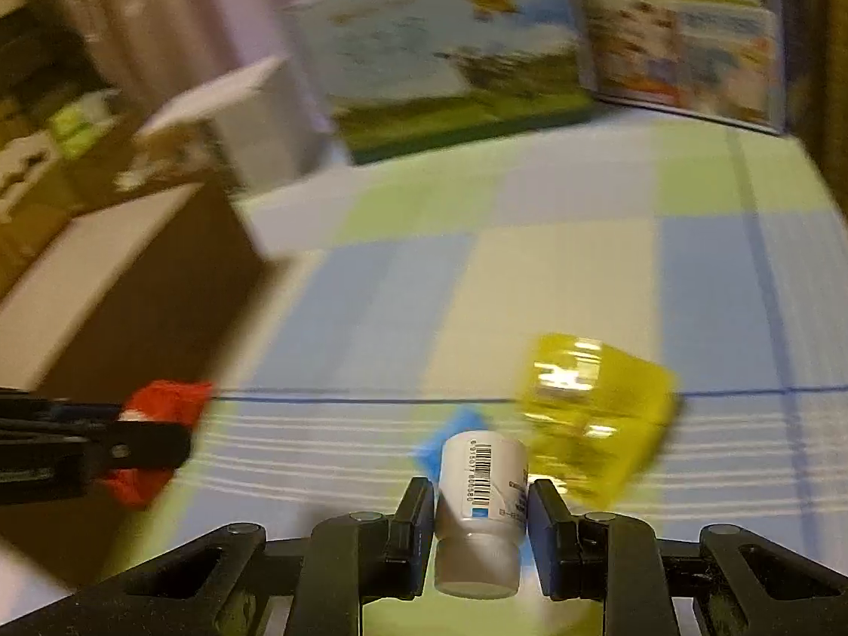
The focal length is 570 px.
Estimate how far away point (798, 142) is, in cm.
45.1
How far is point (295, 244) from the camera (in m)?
0.523
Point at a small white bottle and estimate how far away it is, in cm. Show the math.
Pixel: (483, 467)
Edge pixels: (473, 597), (488, 430)
Size in pixels = sqrt((488 - 473)^2 + (597 - 430)^2) = 168 px
Real size: about 4.3 cm
Depth = focal length * real size / size in pixels = 570 * 4.3 / 168 = 14.6 cm
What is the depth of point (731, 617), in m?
0.066
